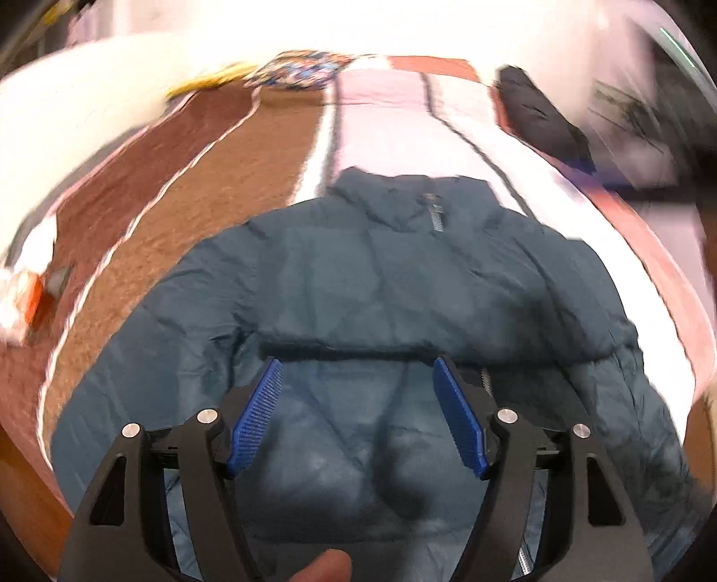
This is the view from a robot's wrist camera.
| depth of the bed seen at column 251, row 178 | 43.9 centimeters |
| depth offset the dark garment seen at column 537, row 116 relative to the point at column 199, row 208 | 35.5 centimeters |
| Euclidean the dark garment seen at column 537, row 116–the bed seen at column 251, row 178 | 105.9 centimeters |
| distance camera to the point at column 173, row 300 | 20.6 centimeters |
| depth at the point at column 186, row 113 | 70.3 centimeters |
